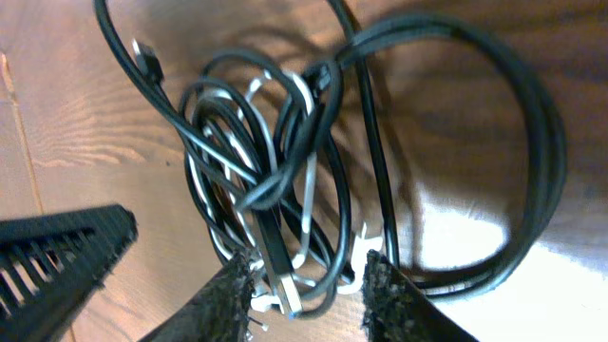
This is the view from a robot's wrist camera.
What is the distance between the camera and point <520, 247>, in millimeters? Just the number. 102
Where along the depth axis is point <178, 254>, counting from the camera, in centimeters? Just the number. 26.6
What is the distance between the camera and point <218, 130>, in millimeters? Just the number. 164
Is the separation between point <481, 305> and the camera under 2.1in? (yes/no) No
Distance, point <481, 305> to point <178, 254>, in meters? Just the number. 0.232
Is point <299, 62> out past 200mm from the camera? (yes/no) No
